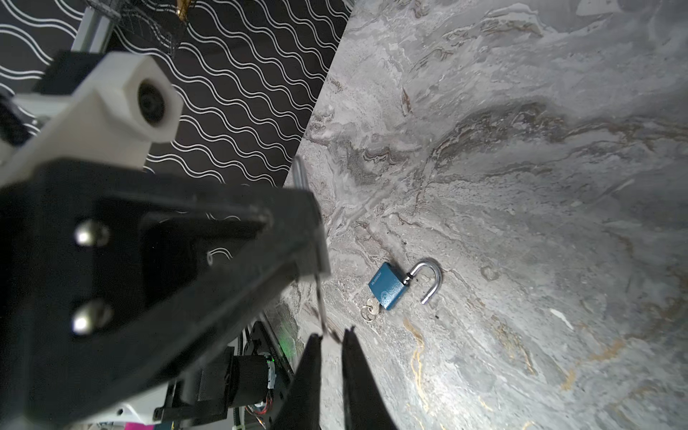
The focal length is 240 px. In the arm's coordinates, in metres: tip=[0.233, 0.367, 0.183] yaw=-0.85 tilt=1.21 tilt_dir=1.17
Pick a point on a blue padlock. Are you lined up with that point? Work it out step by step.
Blue padlock: at (388, 284)
Spot straight below the gripper: (329, 346)
Error right in the image ≈ -0.080 m, ignoring height (the point only appears right of the landing spot because of the viewpoint)
Error up in the image ≈ 0.065 m
Image right, in the arm's axes = (cos(yaw), sin(yaw)) = (cos(-0.85), sin(-0.85)) = (0.660, -0.751)
Image up, in the arm's axes = (-sin(yaw), cos(yaw)) = (0.751, 0.660)
Move = error right * image right + error up * image up = -0.080 * (0.660, -0.751) + 0.065 * (0.751, 0.660) = (-0.004, 0.103) m
Target = tip + move = (0.233, 0.367) + (-0.004, 0.103) = (0.229, 0.470) m
Length of the move = sqrt((-0.004)^2 + 0.103^2) = 0.103 m
Lined up (within 0.02 m)? 0.103 >= 0.02, so no
